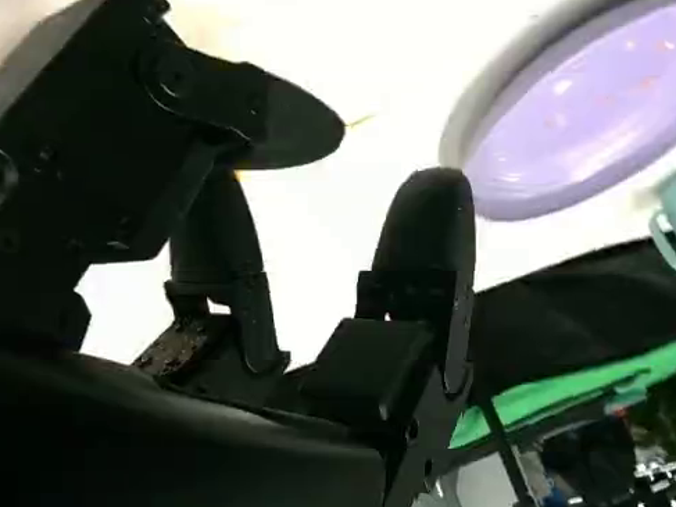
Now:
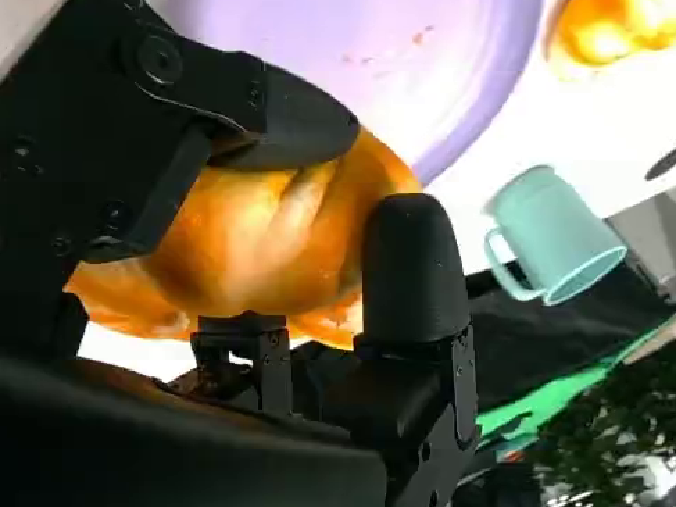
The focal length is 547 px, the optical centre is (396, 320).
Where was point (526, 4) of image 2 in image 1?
out of view
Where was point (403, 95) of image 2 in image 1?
[624, 115]
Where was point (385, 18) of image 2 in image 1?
[629, 71]
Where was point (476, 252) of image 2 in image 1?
[636, 223]
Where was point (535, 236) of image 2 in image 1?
out of view
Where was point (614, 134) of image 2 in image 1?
out of view
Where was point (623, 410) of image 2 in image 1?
out of view
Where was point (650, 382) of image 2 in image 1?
out of view
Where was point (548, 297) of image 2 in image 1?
out of view
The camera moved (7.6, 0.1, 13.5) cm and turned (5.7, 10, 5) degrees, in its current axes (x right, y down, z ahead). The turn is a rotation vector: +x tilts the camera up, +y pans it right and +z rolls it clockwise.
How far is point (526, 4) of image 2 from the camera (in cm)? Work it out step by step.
Match in image 1: out of view, so can't triangulate
Estimated depth ≈ 24.8 cm
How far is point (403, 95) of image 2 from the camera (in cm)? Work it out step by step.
Match in image 1: (624, 115)
Lens distortion: small
With the camera's turn undone = (624, 115) rotated by (-5.7, -10, -5) degrees = (499, 170)
Shift in x = 499 - 403 = 96 px
Pixels from centre = 499 - 396 = 103 px
Depth = (focal length · move right - pixels from centre · move ahead) / shift = (547 · 7.6 - 103 · 13.5) / 96 = (4157.2 - 1390.5) / 96 = 2766.7 / 96 = 28.8 cm
